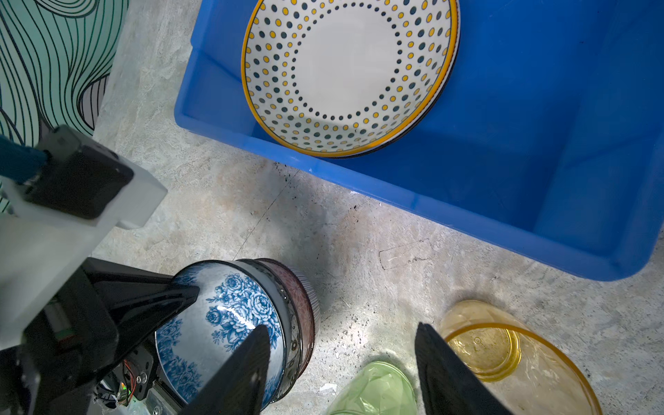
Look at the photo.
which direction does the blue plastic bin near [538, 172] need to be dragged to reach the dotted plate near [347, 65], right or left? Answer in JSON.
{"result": "left"}
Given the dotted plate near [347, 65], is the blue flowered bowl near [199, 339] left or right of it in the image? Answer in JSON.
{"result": "left"}
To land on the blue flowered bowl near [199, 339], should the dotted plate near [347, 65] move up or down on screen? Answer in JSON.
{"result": "down"}
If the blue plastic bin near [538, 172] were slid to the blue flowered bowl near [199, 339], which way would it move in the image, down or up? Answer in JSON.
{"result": "down"}
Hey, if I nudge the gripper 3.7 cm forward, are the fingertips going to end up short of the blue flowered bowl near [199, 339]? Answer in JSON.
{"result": true}
